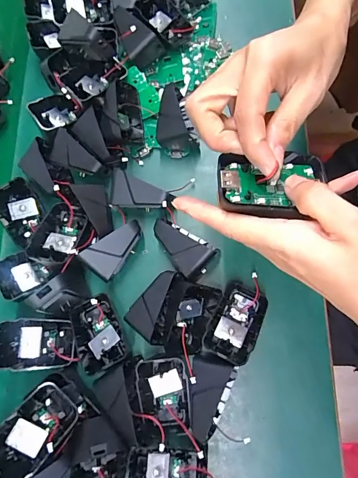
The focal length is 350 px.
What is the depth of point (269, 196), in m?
0.213
